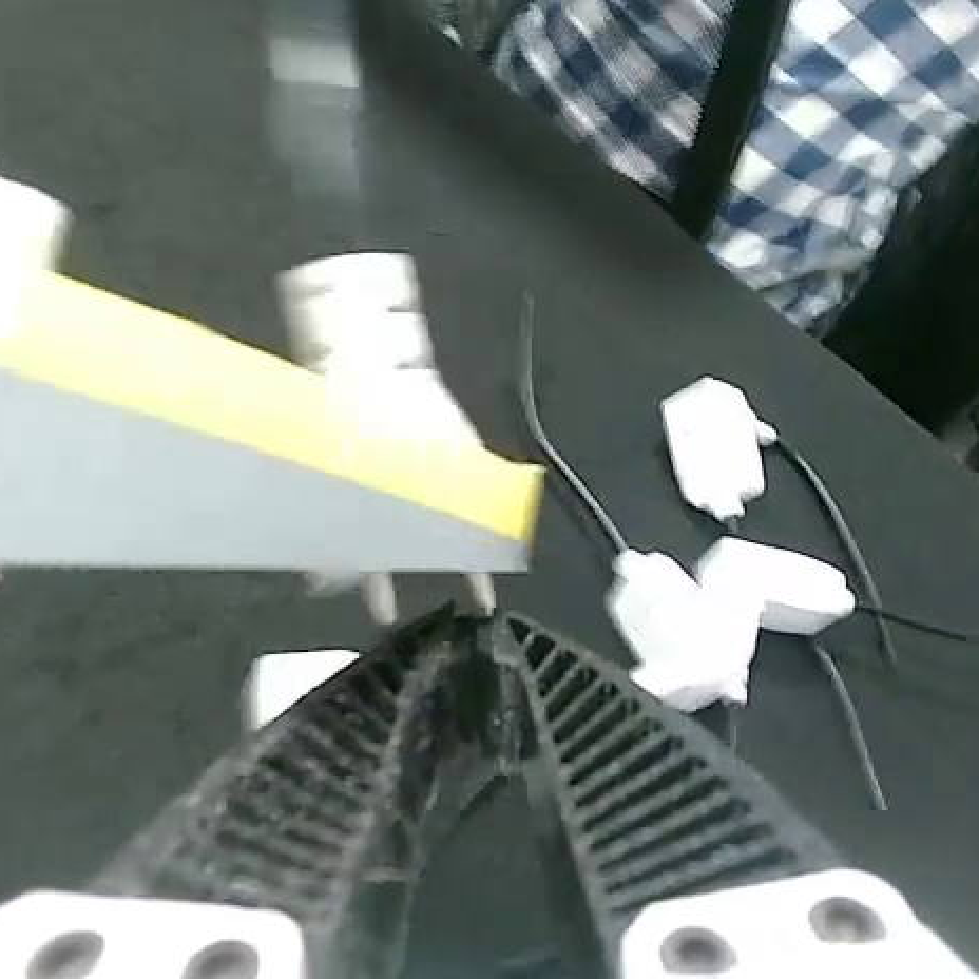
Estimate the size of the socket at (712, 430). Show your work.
Physical size ≈ 5.2 cm
Edge pixels: (690, 385), (748, 502)
Size in pixels = √((748 - 690)² + (502 - 385)²) = 131 px
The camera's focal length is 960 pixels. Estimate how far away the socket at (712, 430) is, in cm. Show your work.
Distance = focal length · physical size / size in pixels = 960 · 5.2 / 131 = 38.1 cm
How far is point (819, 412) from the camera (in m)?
0.416
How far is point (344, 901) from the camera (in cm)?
7.7
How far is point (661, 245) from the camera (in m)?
0.446
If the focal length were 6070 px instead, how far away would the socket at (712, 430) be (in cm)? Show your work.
Distance = focal length · physical size / size in pixels = 6070 · 5.2 / 131 = 240.9 cm
